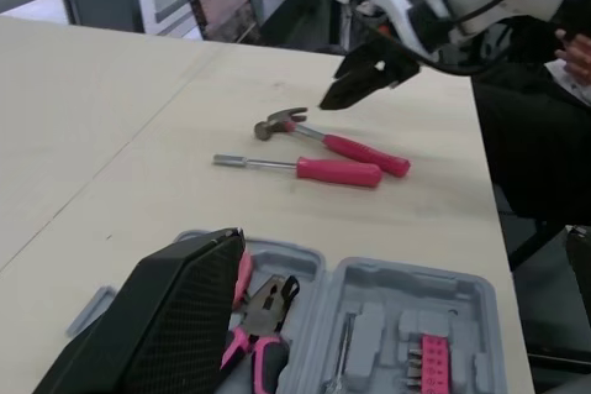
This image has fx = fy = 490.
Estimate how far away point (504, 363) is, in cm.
30.8
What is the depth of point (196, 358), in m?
0.076
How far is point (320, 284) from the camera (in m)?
0.353
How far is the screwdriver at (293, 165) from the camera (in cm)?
50.5
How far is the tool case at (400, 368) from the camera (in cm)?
30.1
